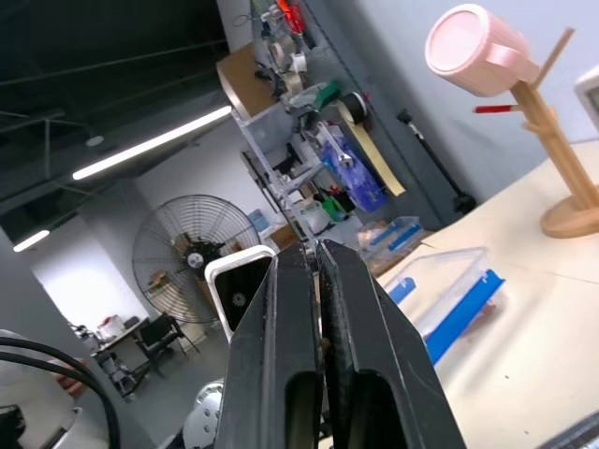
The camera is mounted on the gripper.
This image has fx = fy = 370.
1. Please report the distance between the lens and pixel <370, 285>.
75 millimetres.
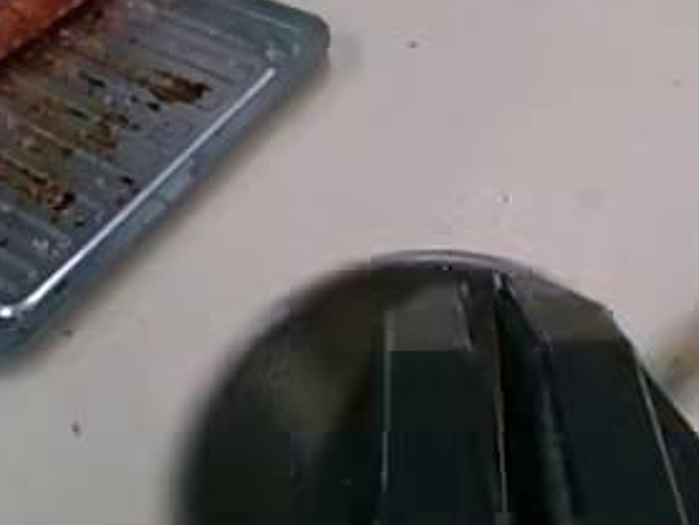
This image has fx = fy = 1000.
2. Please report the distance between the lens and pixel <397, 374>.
74 millimetres.
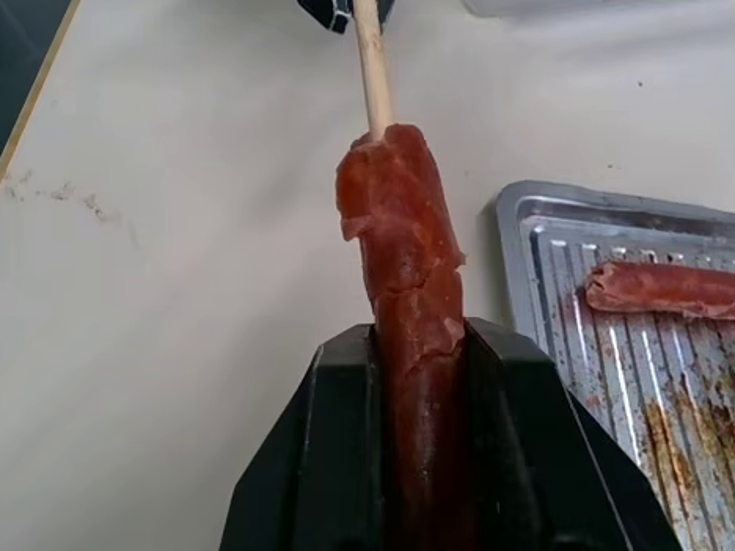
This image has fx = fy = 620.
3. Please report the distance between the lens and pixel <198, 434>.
185 millimetres.
